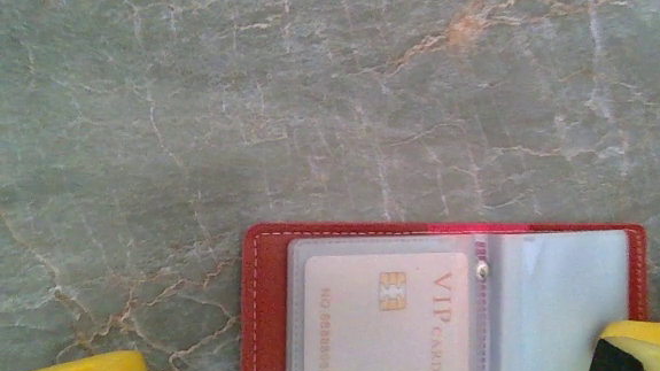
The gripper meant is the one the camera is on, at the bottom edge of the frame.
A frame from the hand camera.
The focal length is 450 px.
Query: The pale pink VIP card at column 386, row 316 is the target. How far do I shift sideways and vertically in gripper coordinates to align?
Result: 0.006 meters right, then 0.023 meters down.
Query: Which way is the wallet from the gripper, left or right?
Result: Right.
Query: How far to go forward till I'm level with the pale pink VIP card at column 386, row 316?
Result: Approximately 0.040 meters.
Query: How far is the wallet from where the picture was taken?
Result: Approximately 0.141 meters.
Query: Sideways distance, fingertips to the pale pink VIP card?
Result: 0.006 meters right.
